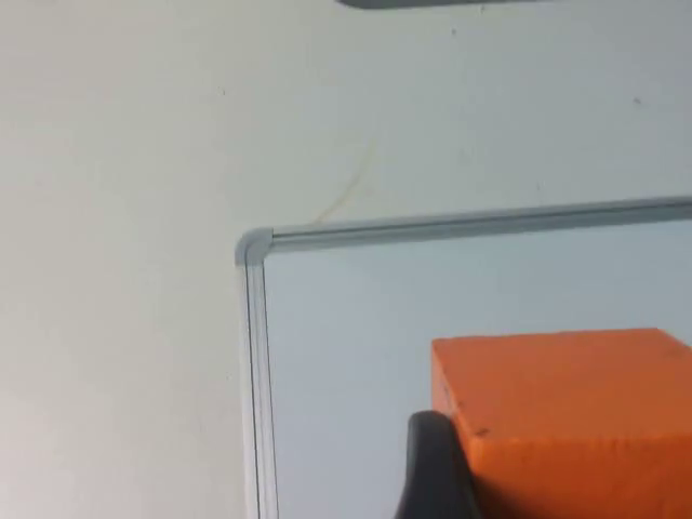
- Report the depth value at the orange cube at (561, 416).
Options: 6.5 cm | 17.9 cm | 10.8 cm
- 10.8 cm
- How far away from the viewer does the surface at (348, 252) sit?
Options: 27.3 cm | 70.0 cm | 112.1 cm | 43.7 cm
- 43.7 cm
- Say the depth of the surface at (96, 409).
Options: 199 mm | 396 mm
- 396 mm
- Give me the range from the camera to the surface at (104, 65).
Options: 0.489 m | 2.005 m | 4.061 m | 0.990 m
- 0.489 m
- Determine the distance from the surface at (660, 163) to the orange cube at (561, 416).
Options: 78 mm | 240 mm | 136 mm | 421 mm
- 421 mm
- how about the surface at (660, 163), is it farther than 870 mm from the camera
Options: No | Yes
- No
